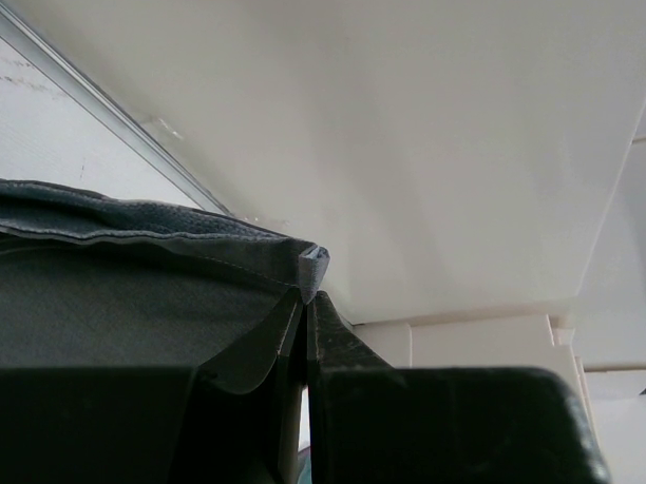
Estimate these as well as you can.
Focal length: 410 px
how far the cloth near (118, 298) from pixel (128, 296)
-> 0.4 centimeters
how far pixel (616, 447) from pixel (268, 52)
A: 232.3 centimeters B: 113.1 centimeters
-> A
how far pixel (455, 282) from pixel (204, 313)
A: 38.6 centimeters B: 77.9 centimeters
-> B
how far pixel (628, 103) from pixel (396, 477)
A: 116.8 centimeters B: 56.9 centimeters
-> B
